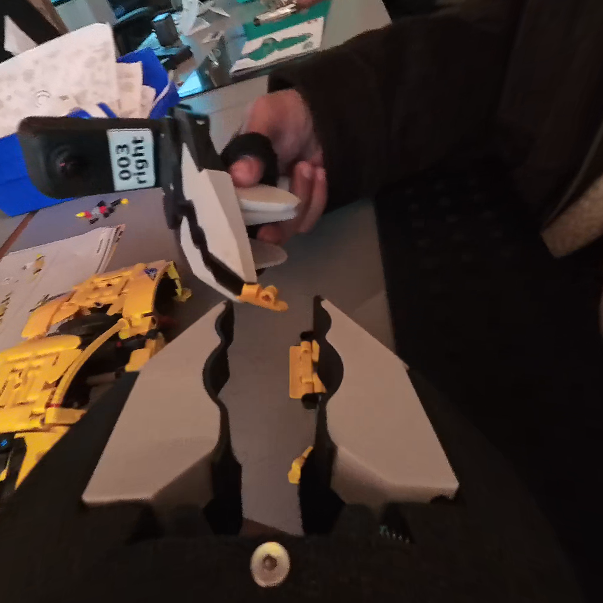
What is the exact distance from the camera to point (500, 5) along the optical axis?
25.4cm

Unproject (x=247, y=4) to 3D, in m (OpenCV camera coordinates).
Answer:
(-0.175, -0.910, 1.121)

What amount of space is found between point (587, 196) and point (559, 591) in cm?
24.3

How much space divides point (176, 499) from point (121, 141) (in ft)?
0.78

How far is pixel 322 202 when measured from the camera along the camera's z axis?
25.6cm

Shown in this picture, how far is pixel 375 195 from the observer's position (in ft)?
1.02

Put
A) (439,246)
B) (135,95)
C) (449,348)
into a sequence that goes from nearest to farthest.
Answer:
1. (449,348)
2. (439,246)
3. (135,95)

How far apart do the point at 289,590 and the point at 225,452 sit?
1.24 inches

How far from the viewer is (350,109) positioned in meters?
0.25

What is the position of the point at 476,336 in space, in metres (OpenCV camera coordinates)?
(0.097, 0.021, 0.193)

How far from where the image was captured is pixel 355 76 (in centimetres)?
24.4

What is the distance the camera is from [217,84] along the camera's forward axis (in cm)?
67.6

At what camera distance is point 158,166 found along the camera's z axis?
0.25 meters

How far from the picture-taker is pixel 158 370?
0.09 meters

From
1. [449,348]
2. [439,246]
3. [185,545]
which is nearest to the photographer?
[185,545]

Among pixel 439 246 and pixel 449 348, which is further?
pixel 439 246

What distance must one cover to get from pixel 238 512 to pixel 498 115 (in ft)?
1.05

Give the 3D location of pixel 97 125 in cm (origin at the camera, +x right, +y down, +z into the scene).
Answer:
(-13.0, -10.9, 21.2)

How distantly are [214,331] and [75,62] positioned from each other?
61.9 centimetres

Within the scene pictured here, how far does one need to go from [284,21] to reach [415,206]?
850 mm

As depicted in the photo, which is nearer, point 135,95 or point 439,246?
point 439,246

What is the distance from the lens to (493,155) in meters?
0.30
